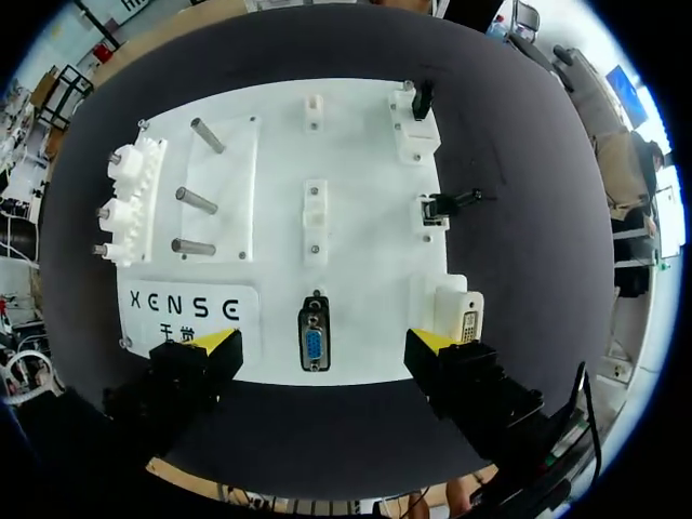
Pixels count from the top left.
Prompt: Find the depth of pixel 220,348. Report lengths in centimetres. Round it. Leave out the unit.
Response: 8

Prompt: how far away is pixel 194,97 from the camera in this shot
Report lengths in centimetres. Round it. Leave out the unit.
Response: 17

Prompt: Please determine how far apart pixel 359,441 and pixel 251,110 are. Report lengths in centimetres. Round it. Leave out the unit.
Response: 31

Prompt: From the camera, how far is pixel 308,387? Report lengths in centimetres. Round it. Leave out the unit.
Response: 15

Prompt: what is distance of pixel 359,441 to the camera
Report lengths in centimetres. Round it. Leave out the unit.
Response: 15

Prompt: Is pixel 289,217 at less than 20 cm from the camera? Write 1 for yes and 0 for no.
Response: 1

